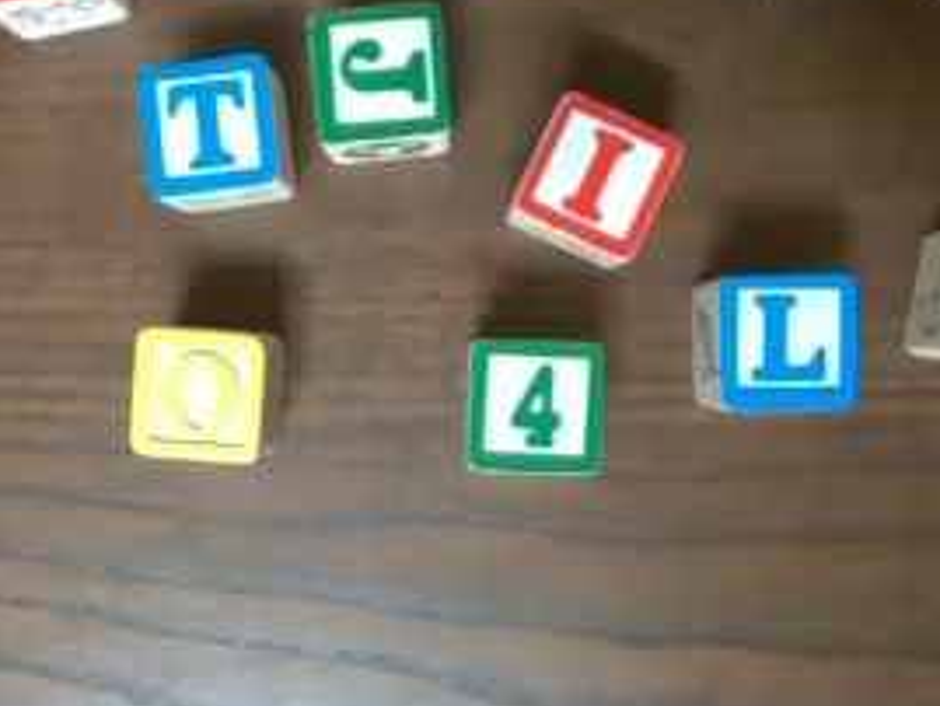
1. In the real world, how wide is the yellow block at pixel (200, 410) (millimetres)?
33 millimetres
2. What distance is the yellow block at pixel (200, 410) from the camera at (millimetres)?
265 millimetres
